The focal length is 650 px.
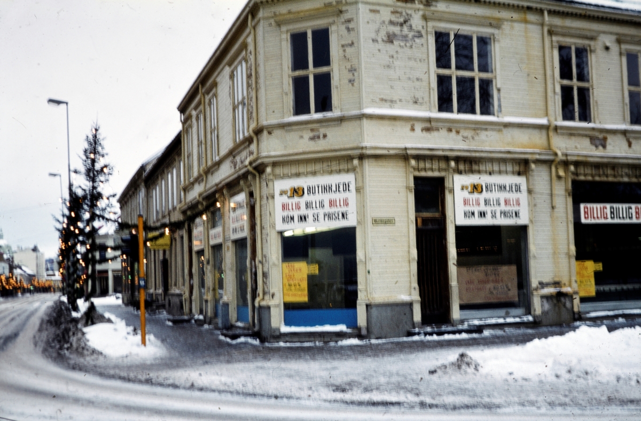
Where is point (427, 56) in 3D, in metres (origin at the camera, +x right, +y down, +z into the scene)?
(2.64, -3.81, 16.05)

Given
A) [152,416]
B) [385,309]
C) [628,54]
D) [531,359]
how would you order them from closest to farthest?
[152,416], [531,359], [385,309], [628,54]

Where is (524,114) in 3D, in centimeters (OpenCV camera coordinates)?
(533, -251, 1700)

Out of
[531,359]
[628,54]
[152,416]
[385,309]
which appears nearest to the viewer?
[152,416]

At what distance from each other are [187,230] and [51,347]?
10.9m

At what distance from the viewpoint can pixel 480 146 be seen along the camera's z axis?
1641cm

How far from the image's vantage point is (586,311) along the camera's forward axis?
1742 centimetres

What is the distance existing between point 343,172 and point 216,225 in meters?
8.27

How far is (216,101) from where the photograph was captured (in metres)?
21.9

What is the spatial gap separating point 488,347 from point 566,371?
10.8 feet

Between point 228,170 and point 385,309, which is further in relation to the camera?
point 228,170

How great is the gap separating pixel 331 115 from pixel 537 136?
566 centimetres

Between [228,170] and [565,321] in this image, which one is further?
[228,170]

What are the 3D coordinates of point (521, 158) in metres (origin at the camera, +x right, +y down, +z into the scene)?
(5.16, -1.34, 16.67)

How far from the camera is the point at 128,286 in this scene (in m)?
50.2

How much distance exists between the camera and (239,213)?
18.8m

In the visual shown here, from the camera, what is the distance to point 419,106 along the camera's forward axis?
1592 cm

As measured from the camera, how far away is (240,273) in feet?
63.7

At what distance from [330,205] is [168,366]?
5.27m

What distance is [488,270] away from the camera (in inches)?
648

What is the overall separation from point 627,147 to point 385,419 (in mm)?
13810

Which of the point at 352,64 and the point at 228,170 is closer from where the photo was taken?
the point at 352,64

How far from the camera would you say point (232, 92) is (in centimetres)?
1938
